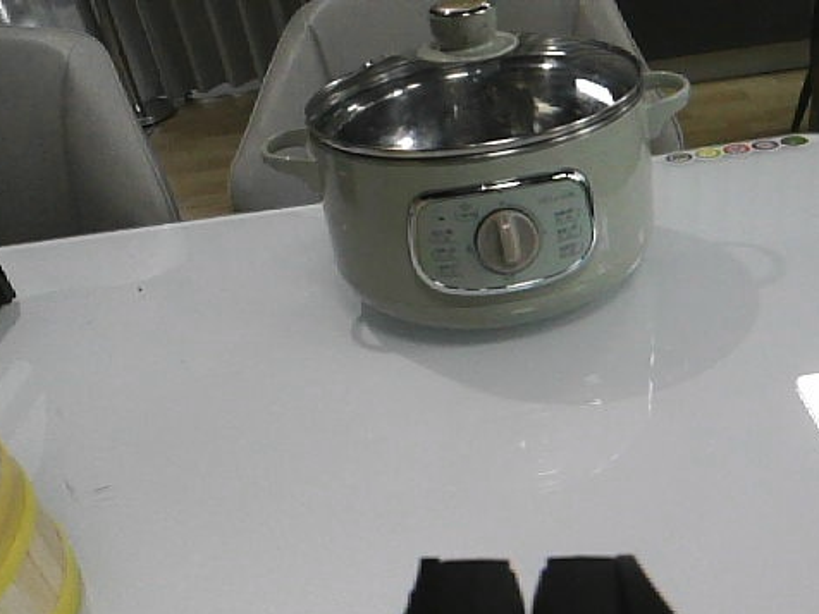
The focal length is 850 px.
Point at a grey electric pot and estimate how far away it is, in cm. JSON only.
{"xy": [477, 164], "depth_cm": 51.0}
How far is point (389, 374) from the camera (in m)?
0.576
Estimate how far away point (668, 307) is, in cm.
60.7
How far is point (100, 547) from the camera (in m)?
0.472
